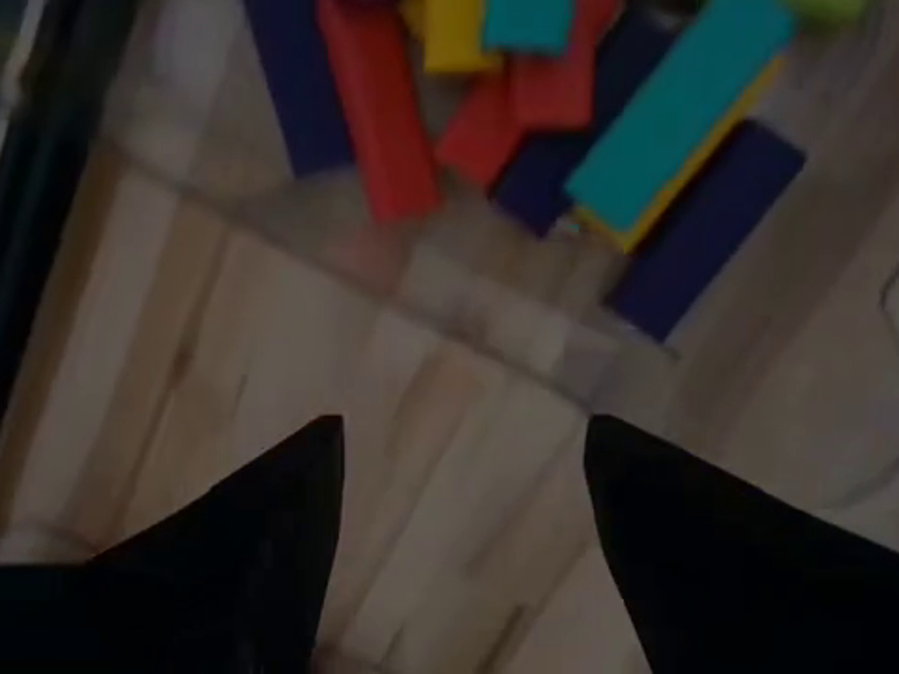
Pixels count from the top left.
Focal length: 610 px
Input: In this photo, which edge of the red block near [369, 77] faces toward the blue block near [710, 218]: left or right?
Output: Right.
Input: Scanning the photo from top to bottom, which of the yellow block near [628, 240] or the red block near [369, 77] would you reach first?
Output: The red block.
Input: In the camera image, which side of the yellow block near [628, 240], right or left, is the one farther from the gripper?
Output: Right.
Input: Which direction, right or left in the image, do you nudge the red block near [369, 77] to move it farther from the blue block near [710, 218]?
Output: Left.
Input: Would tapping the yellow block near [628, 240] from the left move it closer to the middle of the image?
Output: No.
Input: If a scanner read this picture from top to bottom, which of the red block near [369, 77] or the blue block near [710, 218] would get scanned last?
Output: The blue block.
